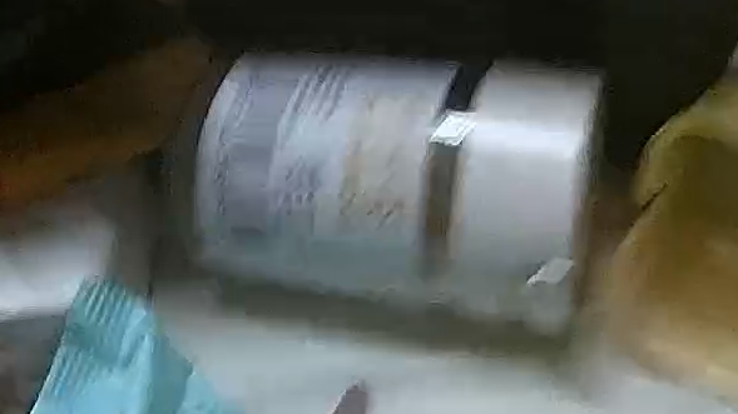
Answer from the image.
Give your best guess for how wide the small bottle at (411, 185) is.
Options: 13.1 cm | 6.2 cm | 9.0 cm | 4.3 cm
4.3 cm
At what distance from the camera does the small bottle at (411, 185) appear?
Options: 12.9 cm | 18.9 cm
12.9 cm
